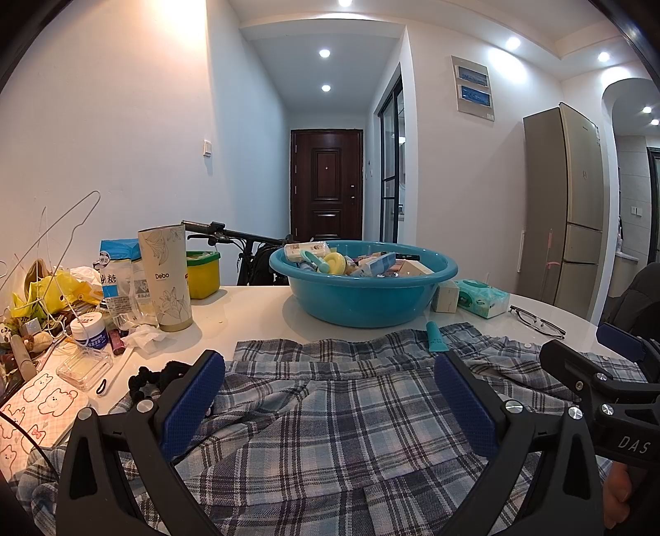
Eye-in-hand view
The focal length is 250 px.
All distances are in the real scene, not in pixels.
The segment joining pixel (x=268, y=147) and pixel (x=393, y=128) has a length of 134.6 centimetres.
Relative to the camera, pixel (x=374, y=150) is deeper than pixel (x=135, y=217) by 237.9 centimetres.
The camera is separated from pixel (x=349, y=318) by 37.2 centimetres.
Of pixel (x=214, y=104) and pixel (x=268, y=147), the one nearer the lens is pixel (x=214, y=104).
The estimated depth of pixel (x=393, y=128) from the camera is 222.6 centimetres.
The camera depth at pixel (x=139, y=337) is 28.1 centimetres.
